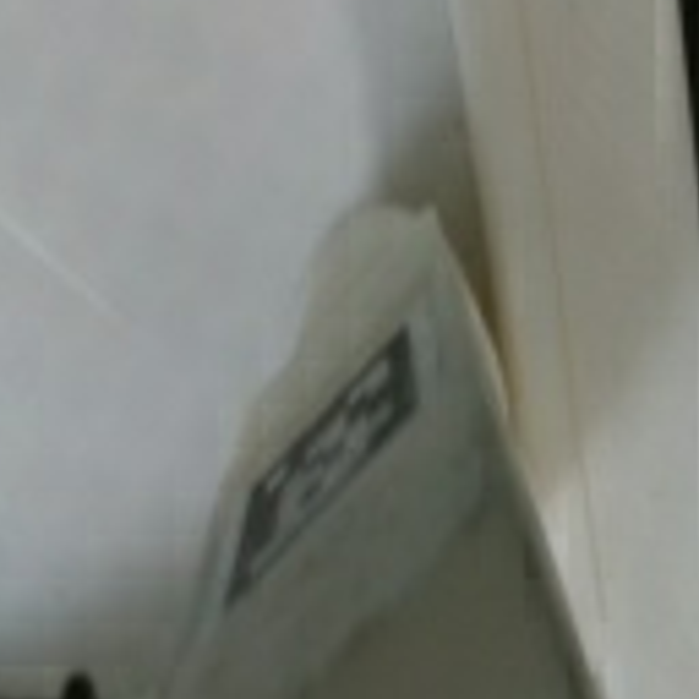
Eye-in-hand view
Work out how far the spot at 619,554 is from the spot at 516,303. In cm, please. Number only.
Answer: 2.6
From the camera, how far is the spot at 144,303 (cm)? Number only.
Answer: 14.1
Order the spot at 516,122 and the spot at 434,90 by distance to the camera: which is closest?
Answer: spot at 516,122
